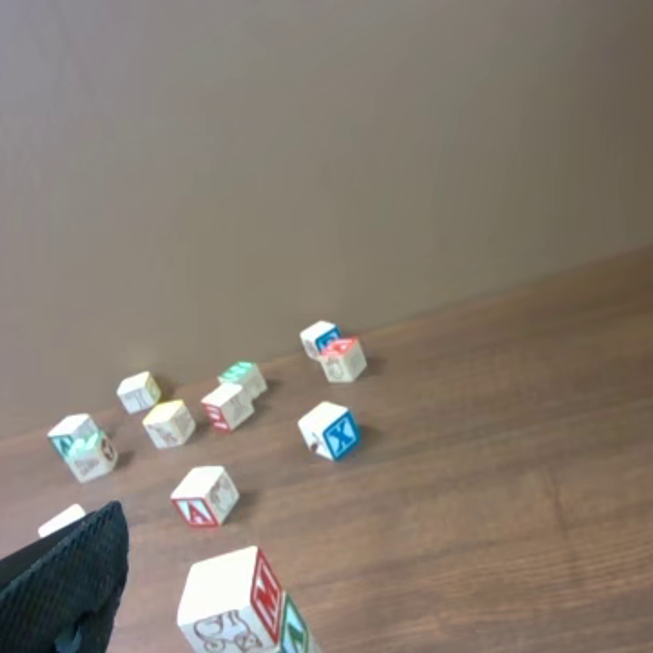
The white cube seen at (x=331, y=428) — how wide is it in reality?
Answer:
Close to 41 mm.
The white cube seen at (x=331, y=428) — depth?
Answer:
444 mm.
